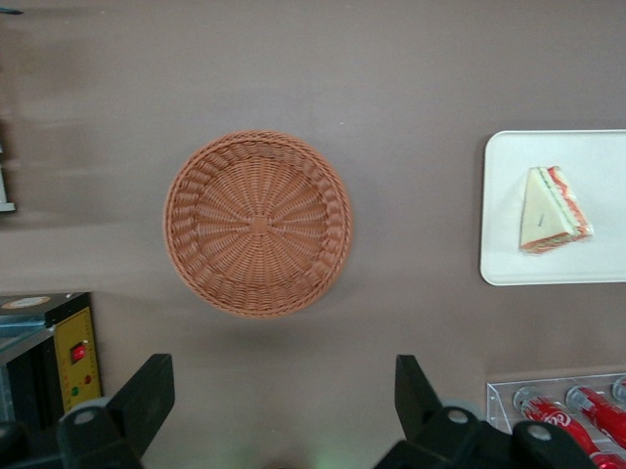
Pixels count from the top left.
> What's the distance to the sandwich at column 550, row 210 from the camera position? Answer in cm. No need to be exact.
59
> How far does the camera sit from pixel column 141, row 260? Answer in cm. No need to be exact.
64
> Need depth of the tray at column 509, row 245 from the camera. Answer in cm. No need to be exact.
66
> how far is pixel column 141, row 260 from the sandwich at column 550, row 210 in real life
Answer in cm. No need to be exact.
67
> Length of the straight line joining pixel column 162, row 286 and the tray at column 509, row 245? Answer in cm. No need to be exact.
60
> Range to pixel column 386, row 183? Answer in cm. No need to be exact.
64
